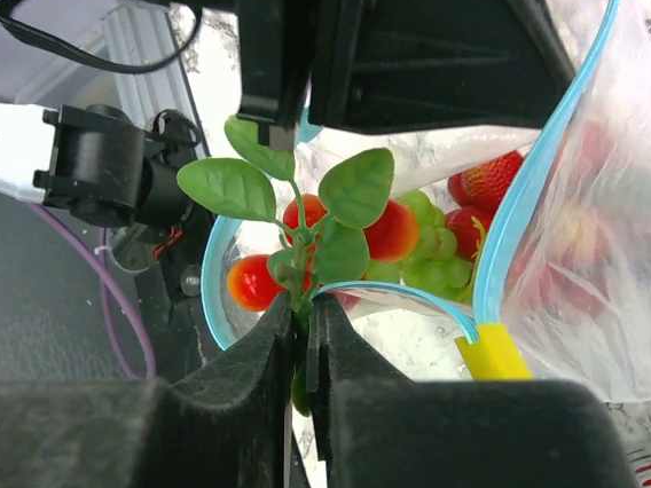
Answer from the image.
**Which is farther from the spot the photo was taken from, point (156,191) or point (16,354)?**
It's point (16,354).

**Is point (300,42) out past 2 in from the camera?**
yes

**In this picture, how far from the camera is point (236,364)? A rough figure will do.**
3 in, roughly.

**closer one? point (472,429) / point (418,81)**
Point (472,429) is nearer the lens.

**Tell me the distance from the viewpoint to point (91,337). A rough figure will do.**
19 in or so.

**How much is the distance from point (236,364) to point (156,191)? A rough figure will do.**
Around 14 in, point to point.

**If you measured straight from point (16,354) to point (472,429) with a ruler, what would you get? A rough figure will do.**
It comes to 25 in.

